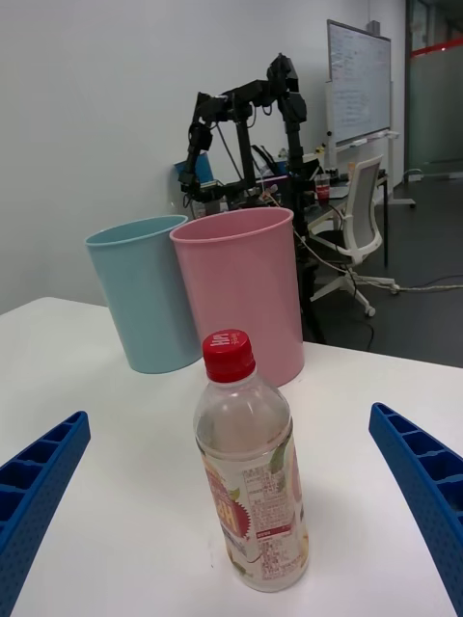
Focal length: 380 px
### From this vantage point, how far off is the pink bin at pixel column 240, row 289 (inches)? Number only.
17.9

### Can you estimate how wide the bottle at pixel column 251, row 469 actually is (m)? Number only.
0.064

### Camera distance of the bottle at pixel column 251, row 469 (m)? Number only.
0.239

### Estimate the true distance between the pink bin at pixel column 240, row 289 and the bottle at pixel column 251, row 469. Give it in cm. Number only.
24.9

